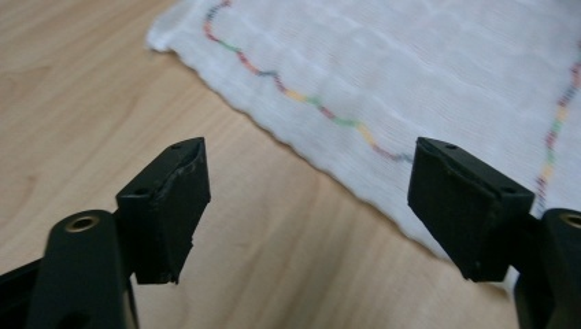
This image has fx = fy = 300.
Find the depth of the point at (358, 84).
Answer: 177 millimeters
Find the depth of the point at (89, 23).
Answer: 201 millimeters
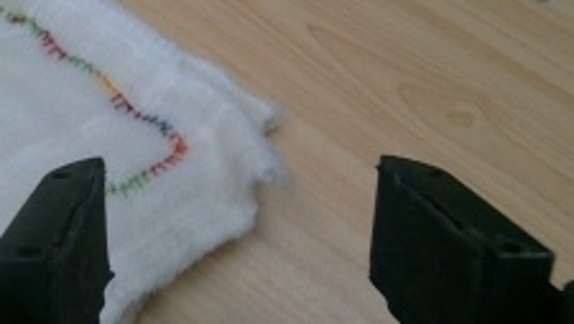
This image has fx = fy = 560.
Find the depth of the point at (90, 200).
Answer: 79 millimeters
Find the depth of the point at (253, 294).
Answer: 154 millimeters
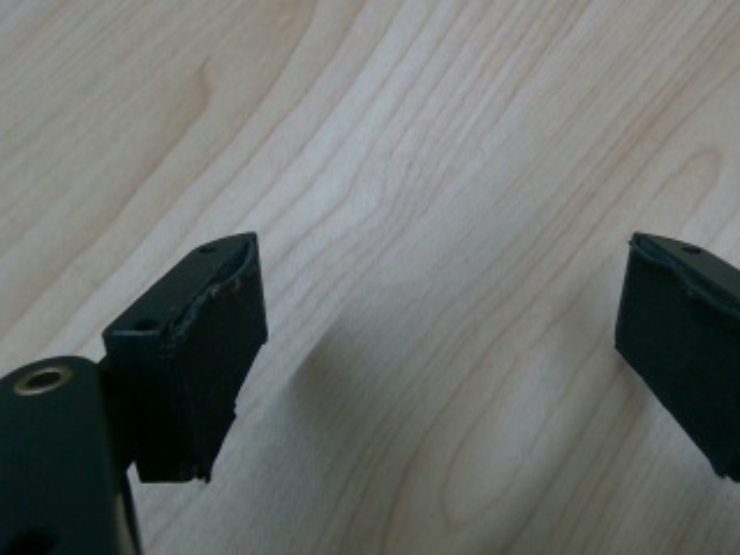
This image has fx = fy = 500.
Find the depth of the point at (410, 285).
Answer: 115 millimeters
Find the depth of the point at (65, 378).
Answer: 67 millimeters
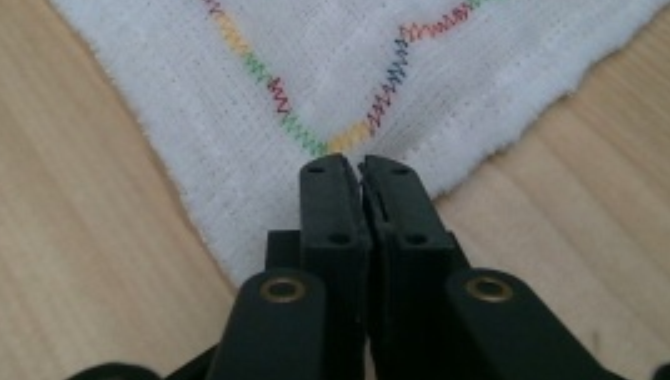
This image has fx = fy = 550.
Find the depth of the point at (173, 26).
Answer: 126 millimeters
Find the depth of the point at (301, 81).
Answer: 119 millimeters
